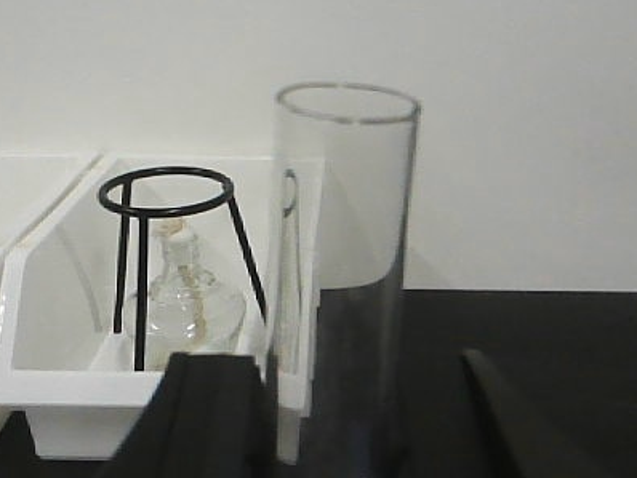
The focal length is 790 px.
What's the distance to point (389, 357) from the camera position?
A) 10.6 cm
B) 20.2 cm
A) 10.6 cm
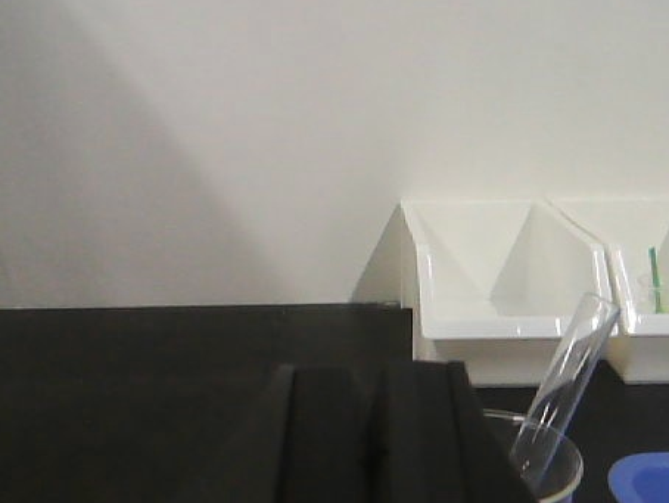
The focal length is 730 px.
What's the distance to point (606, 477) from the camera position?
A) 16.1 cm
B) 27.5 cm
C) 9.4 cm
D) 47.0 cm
D) 47.0 cm
